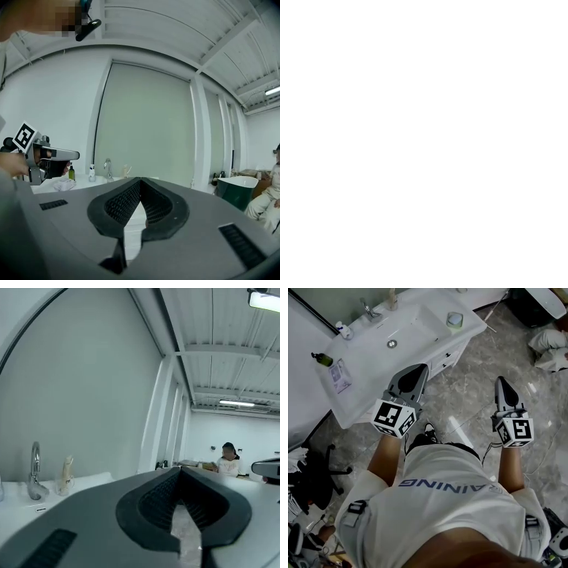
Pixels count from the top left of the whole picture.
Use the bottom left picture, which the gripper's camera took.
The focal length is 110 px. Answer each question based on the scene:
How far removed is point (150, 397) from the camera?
1.677 m

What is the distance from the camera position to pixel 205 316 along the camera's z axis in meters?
0.934

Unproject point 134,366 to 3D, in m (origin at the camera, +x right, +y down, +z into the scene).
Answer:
(-0.095, -0.723, 1.229)

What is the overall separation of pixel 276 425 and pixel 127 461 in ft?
17.837

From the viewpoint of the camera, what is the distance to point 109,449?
1.137m

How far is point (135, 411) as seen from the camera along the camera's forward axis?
4.655 ft

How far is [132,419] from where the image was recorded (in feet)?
4.580

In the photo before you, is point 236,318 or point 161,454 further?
point 161,454

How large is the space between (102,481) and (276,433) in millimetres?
5636

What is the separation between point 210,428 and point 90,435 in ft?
14.088

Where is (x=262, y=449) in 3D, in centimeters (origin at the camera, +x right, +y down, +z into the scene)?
(452.7, 106.8, 255.3)

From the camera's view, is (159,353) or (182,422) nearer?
(159,353)

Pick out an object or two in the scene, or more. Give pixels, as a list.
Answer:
- tap (36, 470)

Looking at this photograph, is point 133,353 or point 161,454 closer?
point 133,353

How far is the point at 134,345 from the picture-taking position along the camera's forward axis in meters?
1.131

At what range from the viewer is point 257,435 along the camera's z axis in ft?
8.921

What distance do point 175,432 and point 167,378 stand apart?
130.5cm

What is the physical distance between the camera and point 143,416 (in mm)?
1591
